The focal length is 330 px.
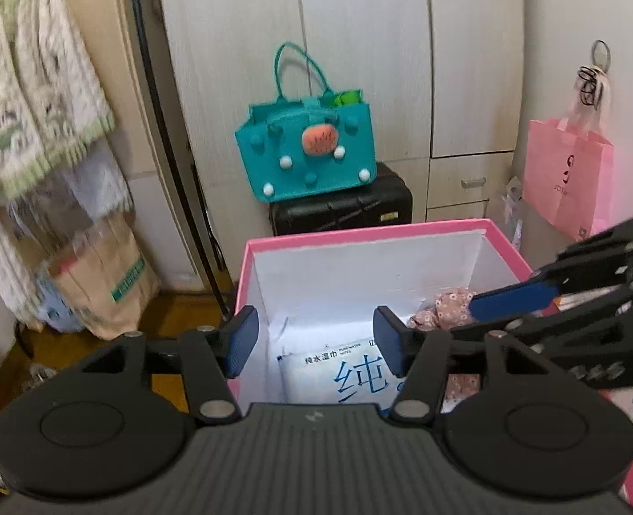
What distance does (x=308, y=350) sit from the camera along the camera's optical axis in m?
0.298

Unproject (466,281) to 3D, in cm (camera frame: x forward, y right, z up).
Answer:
(29.1, 14.1, -2.4)

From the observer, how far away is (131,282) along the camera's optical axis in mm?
953

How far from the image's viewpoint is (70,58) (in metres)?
0.586

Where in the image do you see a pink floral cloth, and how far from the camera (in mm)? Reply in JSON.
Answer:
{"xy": [446, 310], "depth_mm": 266}

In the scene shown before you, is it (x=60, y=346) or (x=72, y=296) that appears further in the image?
(x=60, y=346)

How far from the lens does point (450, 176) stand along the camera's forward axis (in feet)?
3.324

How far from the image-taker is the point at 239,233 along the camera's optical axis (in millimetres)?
1046

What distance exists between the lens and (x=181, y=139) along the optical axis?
0.933 meters

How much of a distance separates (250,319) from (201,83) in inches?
32.19

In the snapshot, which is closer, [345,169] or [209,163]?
[345,169]

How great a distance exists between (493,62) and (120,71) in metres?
1.138

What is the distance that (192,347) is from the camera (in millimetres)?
93

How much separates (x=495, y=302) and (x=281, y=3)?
82.3 centimetres

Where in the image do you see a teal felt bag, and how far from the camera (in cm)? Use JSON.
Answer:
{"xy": [308, 152], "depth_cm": 68.2}

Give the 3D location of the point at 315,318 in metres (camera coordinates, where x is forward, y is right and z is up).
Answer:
(0.312, -0.001, -0.058)

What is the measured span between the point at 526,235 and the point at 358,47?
80.5 cm

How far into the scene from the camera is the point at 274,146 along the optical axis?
688 millimetres

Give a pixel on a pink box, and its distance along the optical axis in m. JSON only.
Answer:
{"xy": [366, 234], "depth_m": 0.257}

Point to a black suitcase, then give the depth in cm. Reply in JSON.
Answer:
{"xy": [343, 209], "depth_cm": 77.6}

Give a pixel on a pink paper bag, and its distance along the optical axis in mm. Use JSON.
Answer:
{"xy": [568, 173], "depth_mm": 650}
